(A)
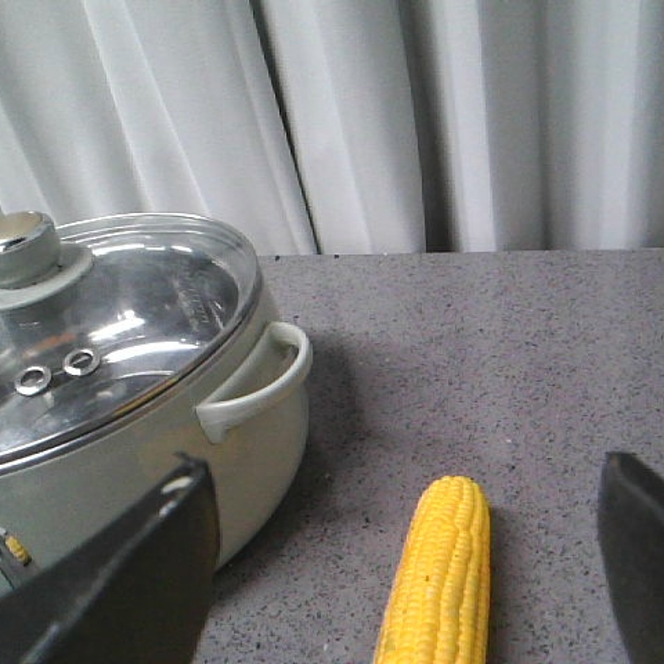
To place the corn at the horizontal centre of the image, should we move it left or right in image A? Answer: left
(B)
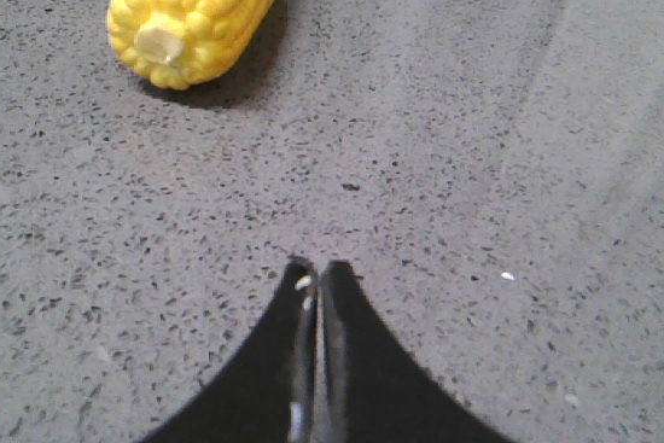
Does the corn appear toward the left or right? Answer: left
